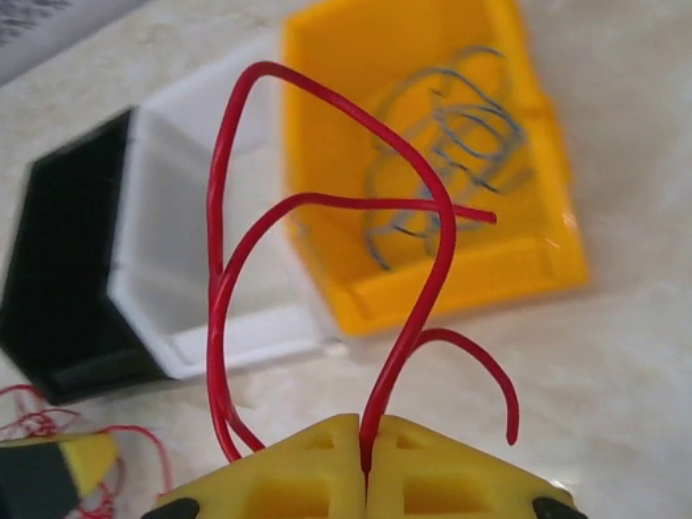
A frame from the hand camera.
Query: Is pixel (523, 361) nearer the camera than pixel (204, 268) is? Reply YES or NO.
Result: YES.
Query: Let me know the depth of the yellow bin at (495, 276).
Result: The depth is 22.9 cm.
Query: Estimate the distance from the camera to pixel (639, 218).
Result: I'd say 24.0 cm.
Query: How far away from the viewer does pixel (660, 349) sit?
Result: Depth: 21.9 cm.
Query: Give the 3D distance separating the yellow bin at (495, 276) and pixel (204, 268).
Result: Close to 20.3 cm.
Query: Give me the depth of pixel (192, 260).
Result: About 34.4 cm from the camera.
